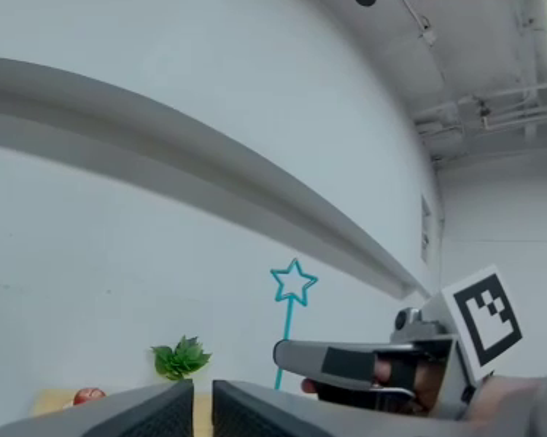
| 3D dist the spot at <194, 187> to the spot at <185, 324> | 0.435 metres. |
| which nearer the spot at <194, 187> vs the spot at <347, 156> | The spot at <194, 187>. |
| viewer distance to the spot at <327, 109> | 1.002 metres. |
| the spot at <355, 128> distance to camera | 1.177 metres. |
| the spot at <352, 335> depth estimate | 1.251 metres. |
| depth of the spot at <185, 324> | 0.573 metres. |
